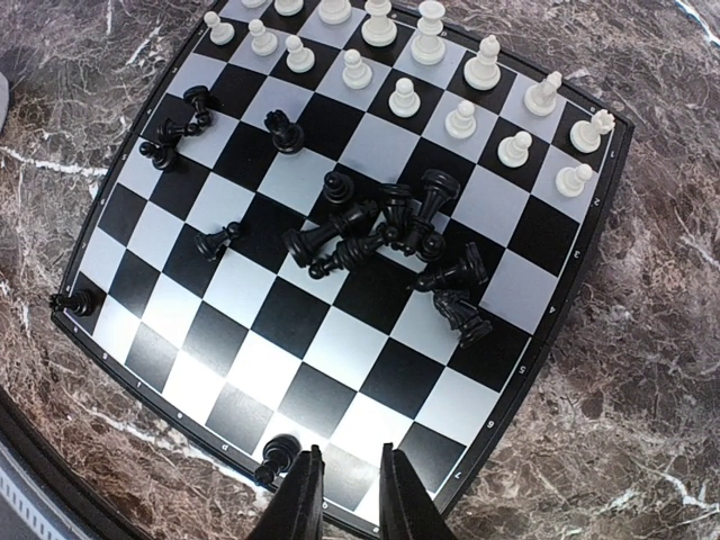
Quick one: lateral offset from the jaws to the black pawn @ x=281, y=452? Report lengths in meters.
0.035m to the left
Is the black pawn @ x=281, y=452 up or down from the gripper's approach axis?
Down
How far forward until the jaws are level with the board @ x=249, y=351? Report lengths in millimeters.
92mm
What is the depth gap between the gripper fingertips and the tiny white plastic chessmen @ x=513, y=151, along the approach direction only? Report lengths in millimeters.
119mm
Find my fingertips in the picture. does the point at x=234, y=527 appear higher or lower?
Lower
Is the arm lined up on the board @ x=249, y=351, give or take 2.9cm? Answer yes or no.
No
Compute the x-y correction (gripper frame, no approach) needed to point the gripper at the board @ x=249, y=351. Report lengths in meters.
0.052m to the left and 0.033m down
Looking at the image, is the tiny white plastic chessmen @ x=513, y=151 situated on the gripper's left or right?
Right
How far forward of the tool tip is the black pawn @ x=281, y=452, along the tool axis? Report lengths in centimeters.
5.9cm
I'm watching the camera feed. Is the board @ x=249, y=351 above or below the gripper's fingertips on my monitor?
Above
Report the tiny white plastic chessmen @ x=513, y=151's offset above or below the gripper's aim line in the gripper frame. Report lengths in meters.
0.066m up
